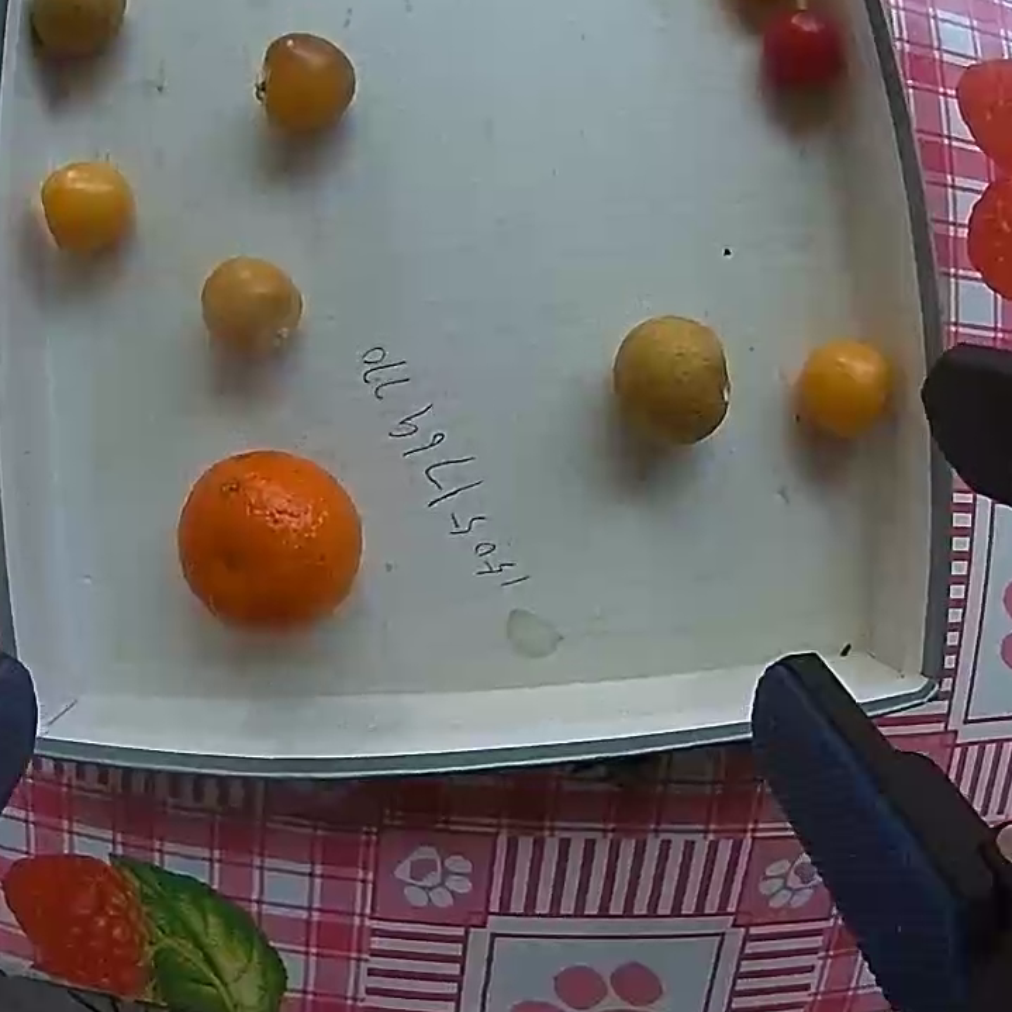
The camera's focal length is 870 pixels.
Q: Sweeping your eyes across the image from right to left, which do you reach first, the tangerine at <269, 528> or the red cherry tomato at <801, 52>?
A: the red cherry tomato
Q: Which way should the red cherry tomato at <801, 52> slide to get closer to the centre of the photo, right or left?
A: left
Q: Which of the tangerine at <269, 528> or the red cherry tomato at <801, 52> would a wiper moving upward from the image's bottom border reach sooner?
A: the tangerine
